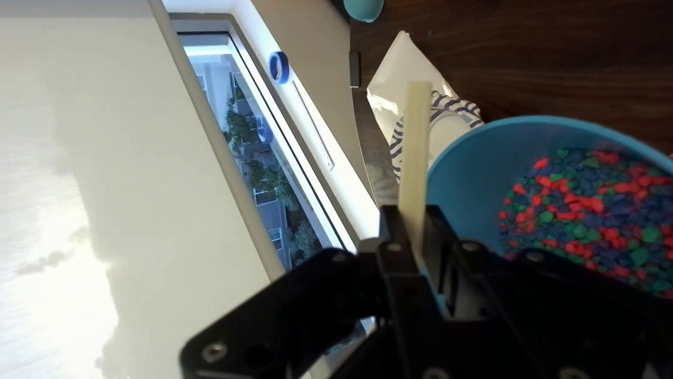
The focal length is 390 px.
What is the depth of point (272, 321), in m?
0.092
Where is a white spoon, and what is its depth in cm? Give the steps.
Location: (416, 142)
Opposite edges: (400, 173), (427, 175)
Size in the image = sqrt((427 - 400)**2 + (175 - 173)**2) = 27 px
Actual size ~ 1.1 cm
Depth = focal length * actual size / size in the image = 390 * 1.1 / 27 = 15.9 cm
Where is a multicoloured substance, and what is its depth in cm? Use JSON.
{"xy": [583, 211], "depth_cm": 22.3}
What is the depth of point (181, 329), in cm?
75.4
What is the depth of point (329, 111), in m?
1.065
